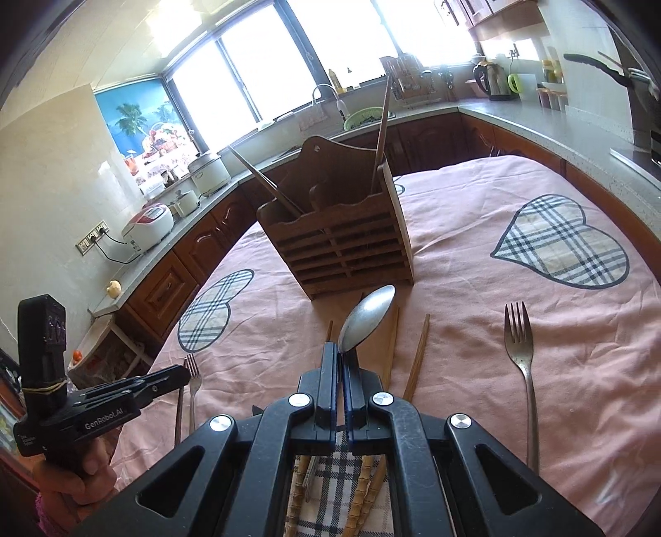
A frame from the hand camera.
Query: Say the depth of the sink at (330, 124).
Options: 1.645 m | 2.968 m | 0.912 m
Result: 1.645 m
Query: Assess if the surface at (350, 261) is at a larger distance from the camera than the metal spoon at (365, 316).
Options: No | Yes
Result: Yes
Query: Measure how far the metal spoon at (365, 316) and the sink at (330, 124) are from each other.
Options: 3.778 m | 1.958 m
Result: 1.958 m
